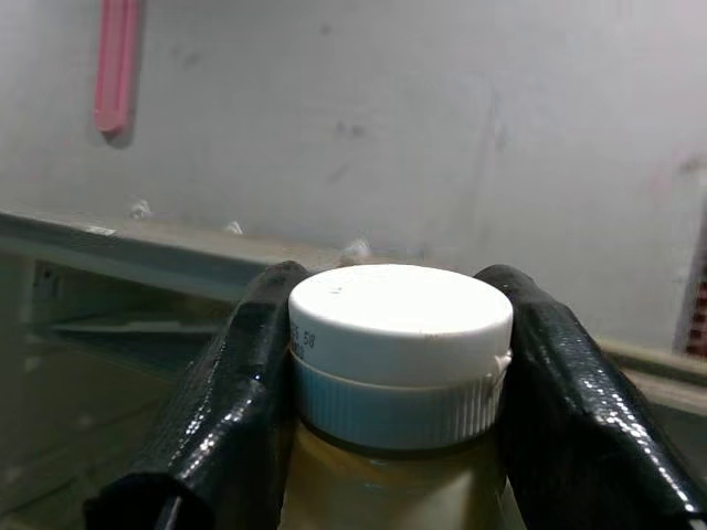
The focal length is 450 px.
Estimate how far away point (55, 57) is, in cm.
90.1
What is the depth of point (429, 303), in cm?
7.0
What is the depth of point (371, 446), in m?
0.063
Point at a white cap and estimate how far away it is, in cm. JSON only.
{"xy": [401, 345], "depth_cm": 6.0}
